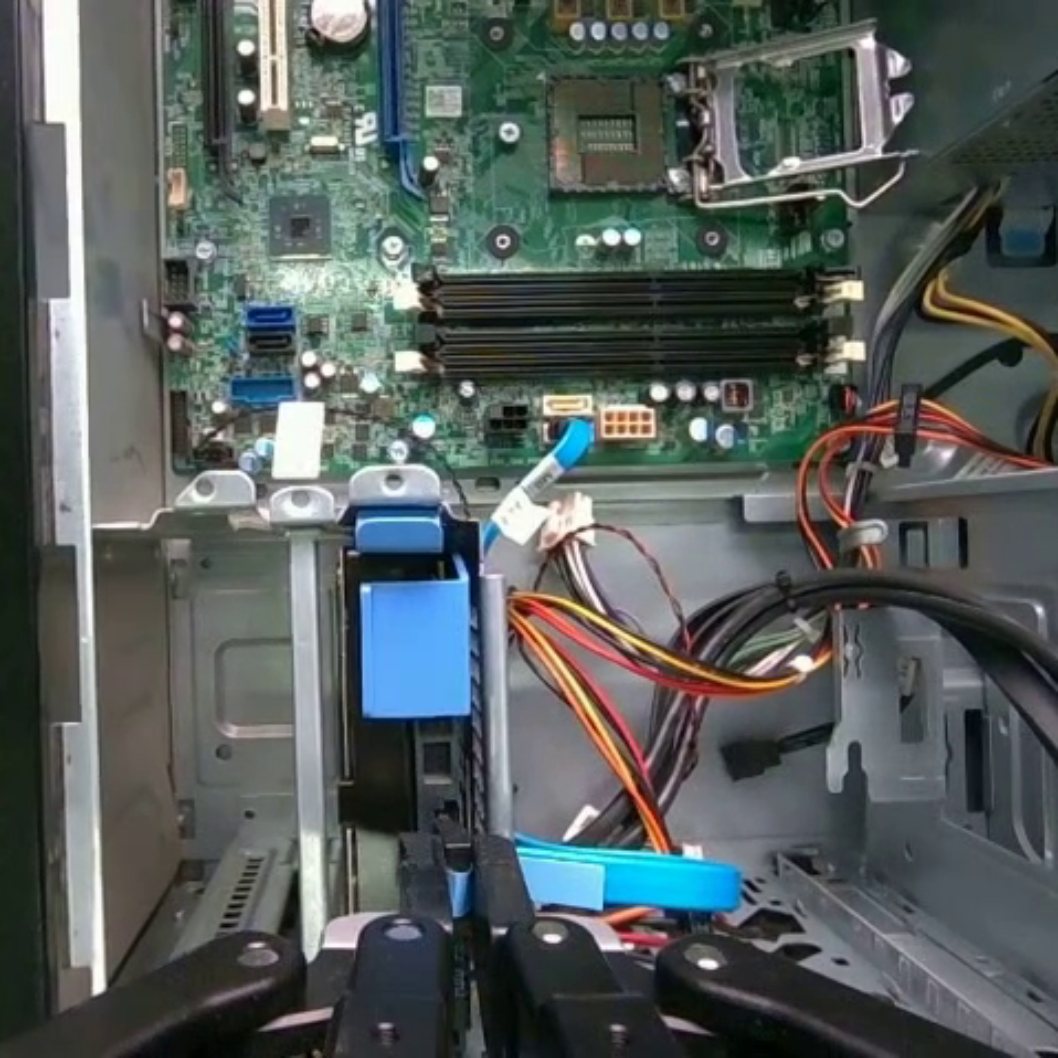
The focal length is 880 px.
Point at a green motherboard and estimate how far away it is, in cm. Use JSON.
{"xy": [436, 142], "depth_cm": 31.1}
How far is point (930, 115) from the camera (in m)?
0.279
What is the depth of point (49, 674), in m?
0.156
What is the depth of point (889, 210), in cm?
32.0
